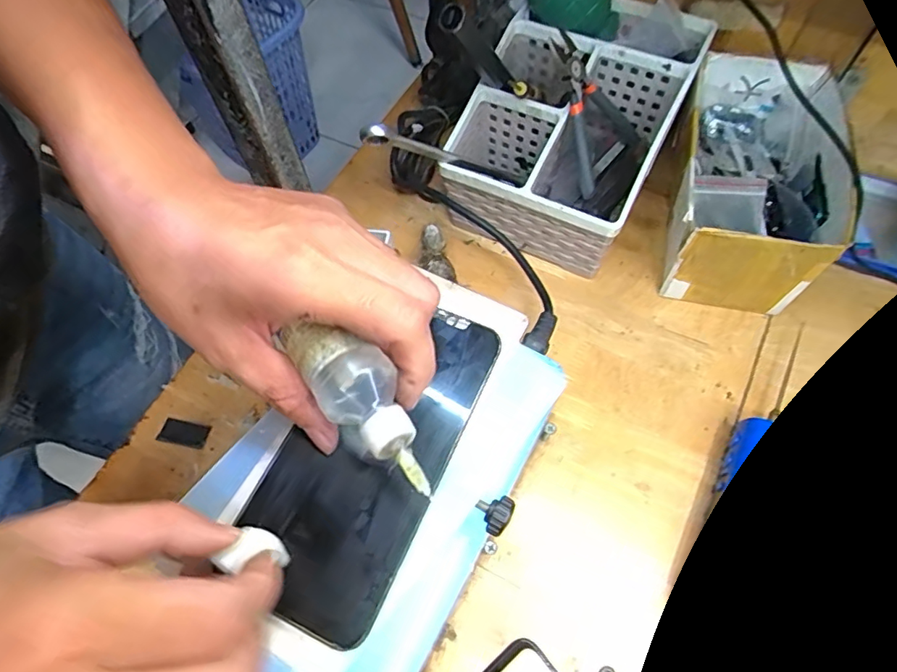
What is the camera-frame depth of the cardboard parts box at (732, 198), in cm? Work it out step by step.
Edges: (756, 56), (756, 312)
Physical size across the view ≈ 19.7 cm
Size in the image = 312 - 56 = 256 px
Focal length ≈ 540 px
Distance = focal length * physical size / size in the image = 540 * 19.7 / 256 = 41.6 cm
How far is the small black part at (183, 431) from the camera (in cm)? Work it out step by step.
Edges: (161, 428), (207, 438)
Physical size across the view ≈ 3.6 cm
Size in the image = sqrt((207 - 161)^2 + (438 - 428)^2) = 47 px
Distance = focal length * physical size / size in the image = 540 * 3.6 / 47 = 41.4 cm
